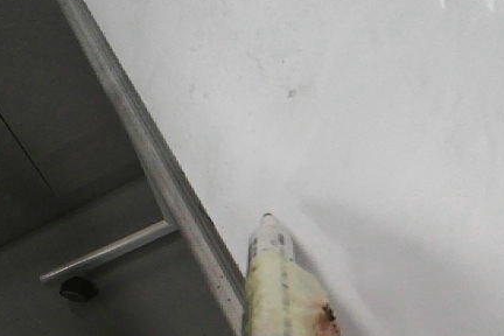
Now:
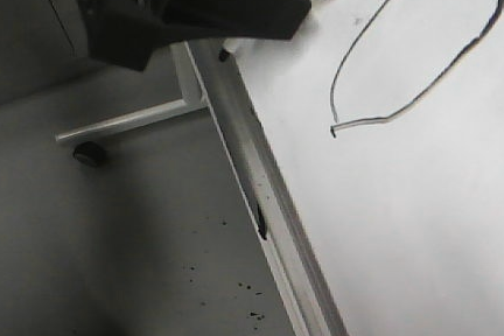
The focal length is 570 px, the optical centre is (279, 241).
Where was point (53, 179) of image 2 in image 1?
[41, 321]
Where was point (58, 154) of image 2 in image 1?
[45, 295]
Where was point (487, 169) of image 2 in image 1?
[461, 224]
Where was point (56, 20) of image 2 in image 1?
[31, 165]
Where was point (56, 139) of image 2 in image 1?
[41, 280]
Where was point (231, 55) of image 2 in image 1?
[172, 155]
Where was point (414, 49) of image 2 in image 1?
[354, 109]
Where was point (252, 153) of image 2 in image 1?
[205, 253]
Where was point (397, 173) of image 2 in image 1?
[361, 246]
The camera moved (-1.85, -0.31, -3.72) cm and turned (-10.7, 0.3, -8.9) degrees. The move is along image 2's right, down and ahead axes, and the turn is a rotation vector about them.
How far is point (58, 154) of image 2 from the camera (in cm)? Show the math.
In image 1: (45, 295)
Lens distortion: small
With the camera's turn undone = (45, 295) rotated by (10.7, -0.3, 8.9) degrees = (43, 151)
Parallax in x = 43 - 58 = -15 px
Pixels from centre = 43 - 279 = -236 px
Depth = (focal length * move right - pixels from centre * move ahead) / parallax = (570 * (-1.85) - (-236) * (-3.72)) / (-15) = (-1054.5 - 877.92) / (-15) = -1932.42 / (-15) = 128.8 cm
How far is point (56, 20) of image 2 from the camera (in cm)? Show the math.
In image 1: (31, 165)
Lens distortion: small
With the camera's turn undone = (31, 165) rotated by (10.7, -0.3, 8.9) degrees = (39, 12)
Parallax in x = 39 - 56 = -17 px
Pixels from centre = 39 - 279 = -240 px
Depth = (focal length * move right - pixels from centre * move ahead) / parallax = (570 * (-1.85) - (-240) * (-3.72)) / (-17) = (-1054.5 - 892.8) / (-17) = -1947.3 / (-17) = 114.5 cm
